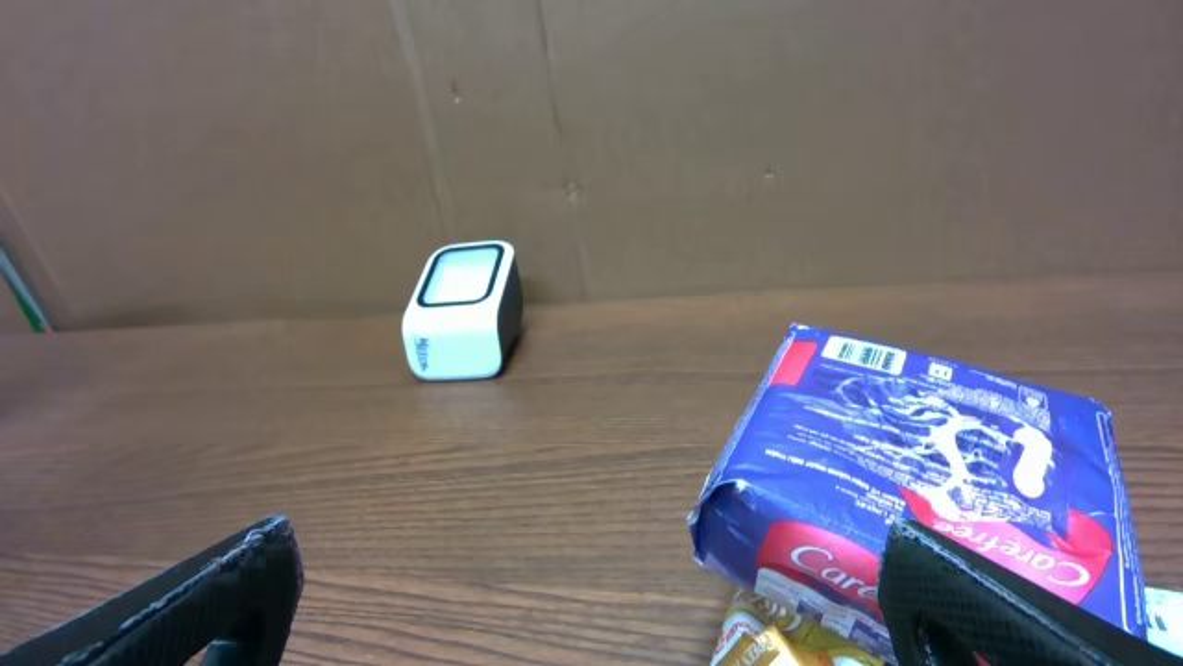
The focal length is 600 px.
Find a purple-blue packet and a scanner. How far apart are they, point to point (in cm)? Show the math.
Purple-blue packet: pixel (925, 465), depth ~ 21.1 cm
Scanner: pixel (464, 308), depth ~ 52.6 cm
Difference across the image ~ 23.6 cm
Depth difference = 52.6 - 21.1 = 31.5 cm
Distance = sqrt(difference across the image**2 + depth difference**2) = sqrt(23.6**2 + 31.5**2) = 39.4 cm
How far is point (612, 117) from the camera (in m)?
0.58
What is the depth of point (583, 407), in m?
0.47
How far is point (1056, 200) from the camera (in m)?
0.53
